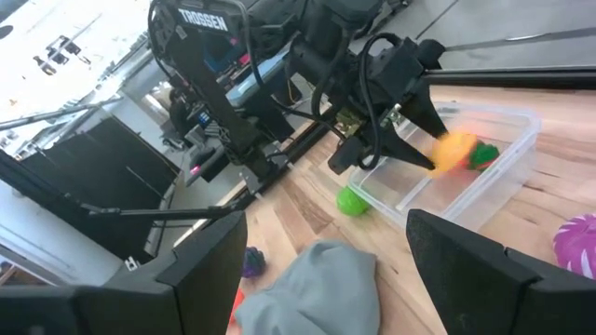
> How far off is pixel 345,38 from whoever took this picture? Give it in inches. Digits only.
11.6
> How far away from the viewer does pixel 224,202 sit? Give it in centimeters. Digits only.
83.0
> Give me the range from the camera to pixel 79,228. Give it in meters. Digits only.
0.639
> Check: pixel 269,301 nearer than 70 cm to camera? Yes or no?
yes
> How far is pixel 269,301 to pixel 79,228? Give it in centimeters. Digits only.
52.6
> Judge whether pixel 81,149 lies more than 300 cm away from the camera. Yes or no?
yes
